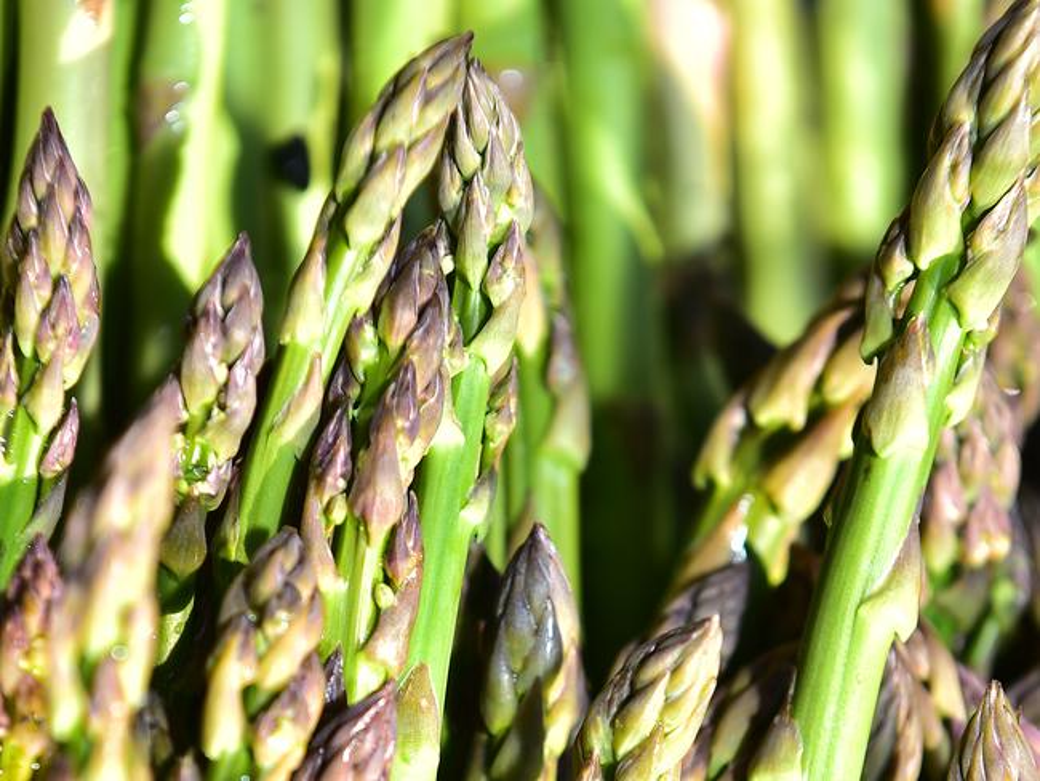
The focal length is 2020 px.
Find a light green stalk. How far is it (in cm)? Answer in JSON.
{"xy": [343, 276], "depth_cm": 29.9}
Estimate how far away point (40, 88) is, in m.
0.344
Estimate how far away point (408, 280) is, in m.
0.292
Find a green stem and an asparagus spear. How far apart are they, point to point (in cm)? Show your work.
Green stem: pixel (866, 564), depth ≈ 29.0 cm
Asparagus spear: pixel (485, 336), depth ≈ 29.6 cm
Difference in the image plane ≈ 6.4 cm
Depth difference = 29.6 - 29.0 = 0.6 cm
Total distance = √(difference in the image plane² + depth difference²) = √(6.4² + 0.6²) = 6.4 cm
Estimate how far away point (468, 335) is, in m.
0.297
